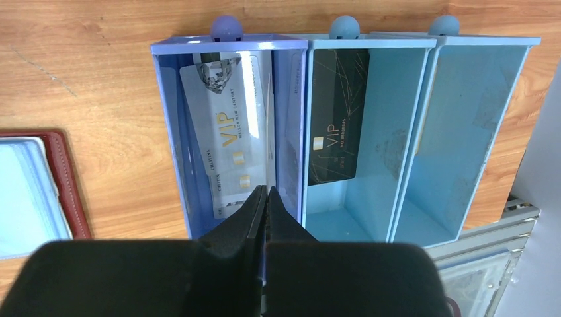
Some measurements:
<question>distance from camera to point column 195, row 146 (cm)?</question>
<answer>21.4 cm from the camera.</answer>
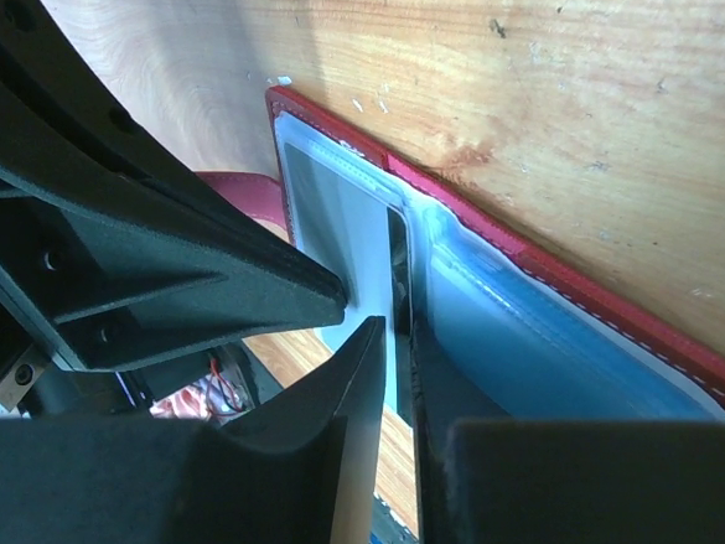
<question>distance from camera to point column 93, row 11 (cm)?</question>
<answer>32.9 cm from the camera.</answer>
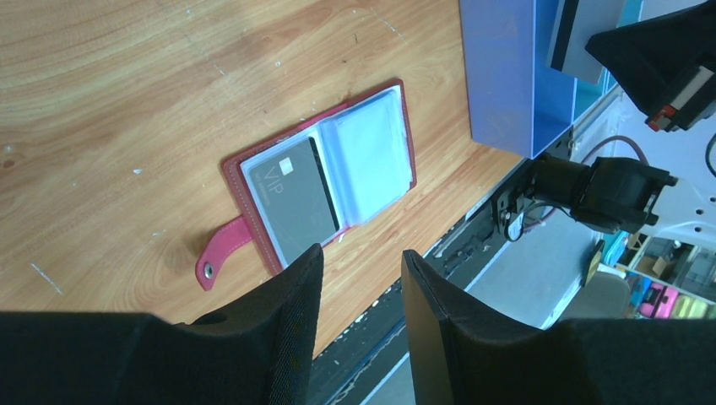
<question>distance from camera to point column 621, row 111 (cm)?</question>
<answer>68.4 cm from the camera.</answer>
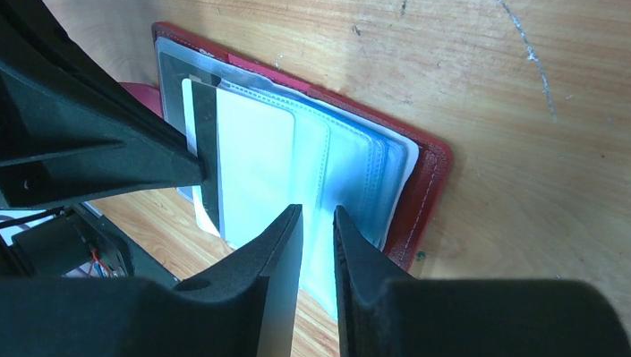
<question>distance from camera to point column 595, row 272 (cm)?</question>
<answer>10.3 cm from the camera.</answer>
